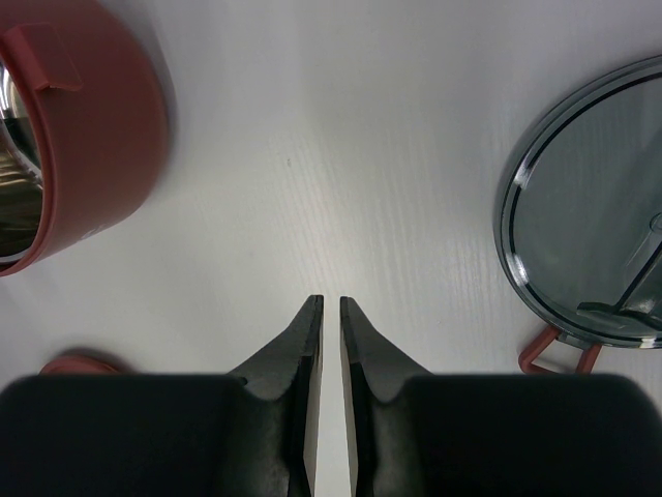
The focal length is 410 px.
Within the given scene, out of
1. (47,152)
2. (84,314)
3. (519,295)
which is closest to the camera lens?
(47,152)

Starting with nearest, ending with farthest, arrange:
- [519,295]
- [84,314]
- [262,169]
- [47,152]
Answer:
1. [47,152]
2. [519,295]
3. [262,169]
4. [84,314]

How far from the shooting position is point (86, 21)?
186 millimetres

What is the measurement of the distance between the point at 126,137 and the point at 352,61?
120 millimetres

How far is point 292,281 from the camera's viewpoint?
26.6 centimetres

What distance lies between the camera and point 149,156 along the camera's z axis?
22.6 centimetres

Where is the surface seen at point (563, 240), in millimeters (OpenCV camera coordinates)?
(115, -6, 203)

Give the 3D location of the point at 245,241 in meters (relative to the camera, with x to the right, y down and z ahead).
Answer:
(-0.058, -0.007, 0.263)

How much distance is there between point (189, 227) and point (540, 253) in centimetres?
21.3

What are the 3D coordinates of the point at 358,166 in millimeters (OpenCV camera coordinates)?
(13, -48, 226)

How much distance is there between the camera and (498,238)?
21.6cm

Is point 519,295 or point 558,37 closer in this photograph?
point 558,37

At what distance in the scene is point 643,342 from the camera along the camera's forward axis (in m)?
0.21

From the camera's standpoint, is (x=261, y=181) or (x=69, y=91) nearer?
(x=69, y=91)

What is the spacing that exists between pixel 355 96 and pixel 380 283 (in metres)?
0.11

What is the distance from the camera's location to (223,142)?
24.0 centimetres

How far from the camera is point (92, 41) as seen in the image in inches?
7.23

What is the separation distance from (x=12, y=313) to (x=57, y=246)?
0.724ft

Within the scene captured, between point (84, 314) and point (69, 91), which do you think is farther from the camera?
point (84, 314)

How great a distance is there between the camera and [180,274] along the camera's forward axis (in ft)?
0.94

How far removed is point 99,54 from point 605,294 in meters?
0.27

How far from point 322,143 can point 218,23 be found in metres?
0.08

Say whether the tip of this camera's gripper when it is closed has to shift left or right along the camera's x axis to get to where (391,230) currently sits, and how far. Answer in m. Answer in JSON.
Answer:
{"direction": "right", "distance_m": 0.034}

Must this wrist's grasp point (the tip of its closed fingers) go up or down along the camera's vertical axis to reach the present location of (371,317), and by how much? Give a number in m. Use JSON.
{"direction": "down", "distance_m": 0.022}

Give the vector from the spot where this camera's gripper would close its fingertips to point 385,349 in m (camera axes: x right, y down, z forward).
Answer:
(0.013, 0.003, -0.055)

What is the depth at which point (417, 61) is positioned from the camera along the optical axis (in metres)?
0.20

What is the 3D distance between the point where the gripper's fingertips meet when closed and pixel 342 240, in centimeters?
10.0
